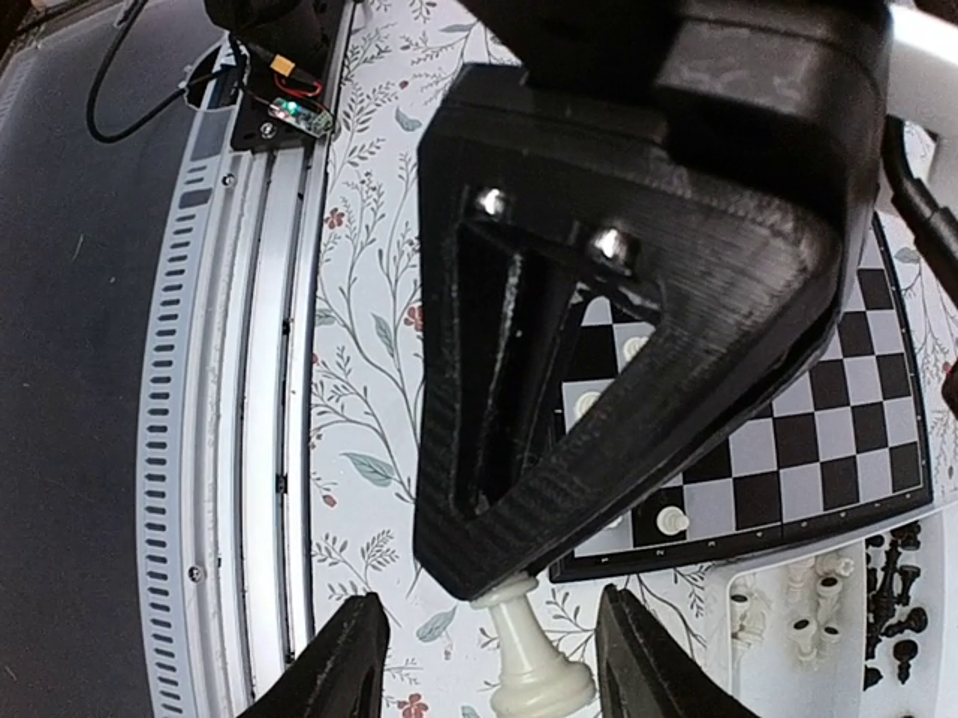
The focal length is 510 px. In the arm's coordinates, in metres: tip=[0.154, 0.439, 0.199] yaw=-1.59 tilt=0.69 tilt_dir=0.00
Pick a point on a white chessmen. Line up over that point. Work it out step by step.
White chessmen: at (541, 684)
Going straight down, the gripper lands at: (488, 617)
Gap right in the image ≈ 0.009 m
Gap up in the image ≈ -0.009 m
Image right, in the arm's axes = (cos(yaw), sin(yaw)) = (cos(-1.59), sin(-1.59)) = (-0.019, -1.000)
Image up, in the arm's axes = (-sin(yaw), cos(yaw)) = (1.000, -0.019)
Move = gap right × image right + gap up × image up = 0.009 × (-0.019, -1.000) + (-0.009) × (1.000, -0.019) = (-0.009, -0.009) m
Goal = tip + move = (0.154, 0.439) + (-0.009, -0.009) = (0.145, 0.430) m
Distance to move = √((-0.009)² + (-0.009)²) = 0.013 m
Lined up to begin with (within 0.02 m)? 0.013 < 0.02, so yes
